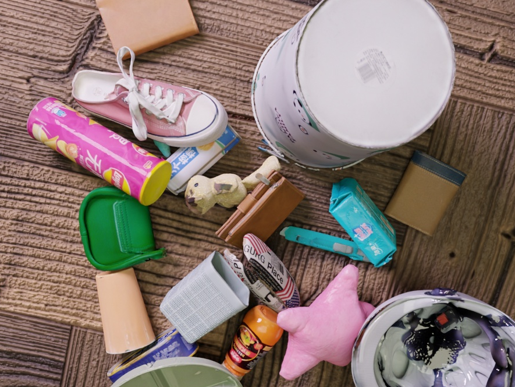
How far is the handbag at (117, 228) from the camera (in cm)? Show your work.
Endpoints: (105, 186), (130, 267)
Actual size ≈ 13.1 cm
Size in pixels = √((130 - 105)² + (267 - 186)²) = 85 px
Focal length ≈ 530 px
Depth = focal length × actual size / size in pixels = 530 × 13.1 / 85 = 81.7 cm
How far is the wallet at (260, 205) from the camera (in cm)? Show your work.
Endpoints: (288, 180), (233, 246)
Actual size ≈ 13.0 cm
Size in pixels = √((288 - 233)² + (246 - 180)²) = 86 px
Depth = focal length × actual size / size in pixels = 530 × 13.0 / 86 = 80.1 cm
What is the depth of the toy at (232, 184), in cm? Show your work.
Endpoints: (184, 194), (280, 169)
Actual size ≈ 15.2 cm
Size in pixels = √((280 - 184)² + (194 - 169)²) = 99 px
Depth = focal length × actual size / size in pixels = 530 × 15.2 / 99 = 81.4 cm
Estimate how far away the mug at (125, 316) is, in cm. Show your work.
Endpoints: (119, 270), (131, 351)
Actual size ≈ 12.9 cm
Size in pixels = √((131 - 119)² + (351 - 270)²) = 82 px
Depth = focal length × actual size / size in pixels = 530 × 12.9 / 82 = 83.4 cm
